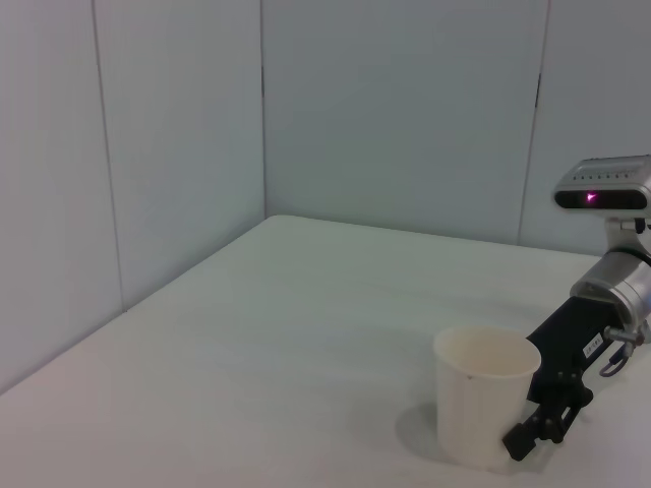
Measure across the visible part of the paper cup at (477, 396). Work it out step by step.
Actual size ≈ 6.5 cm
Endpoints: (435, 396), (526, 396)
Size in the image = 526 − 435 = 91 px
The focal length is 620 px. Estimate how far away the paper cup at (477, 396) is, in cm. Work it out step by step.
Distance from the camera = focal length × actual size ÷ size in the image = 620 × 6.5 ÷ 91 = 44.3 cm
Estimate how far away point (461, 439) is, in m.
0.445
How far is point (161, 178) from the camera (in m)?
0.718
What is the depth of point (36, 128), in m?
0.532
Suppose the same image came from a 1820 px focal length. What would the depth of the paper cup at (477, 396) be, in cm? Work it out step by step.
Distance from the camera = focal length × actual size ÷ size in the image = 1820 × 6.5 ÷ 91 = 130.0 cm
